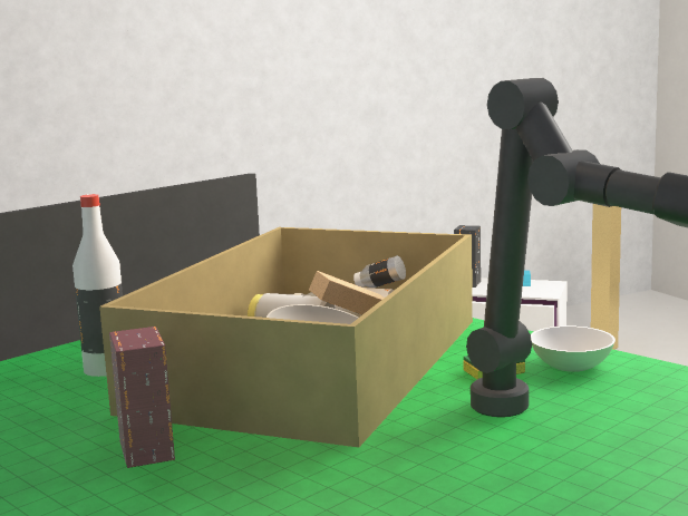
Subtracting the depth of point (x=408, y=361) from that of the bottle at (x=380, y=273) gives 31 centimetres.
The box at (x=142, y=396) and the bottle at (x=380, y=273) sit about 65 centimetres from each other.
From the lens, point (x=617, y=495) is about 114 centimetres away.
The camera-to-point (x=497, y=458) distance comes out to 125 centimetres.
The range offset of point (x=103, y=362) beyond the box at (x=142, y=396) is 37 centimetres.
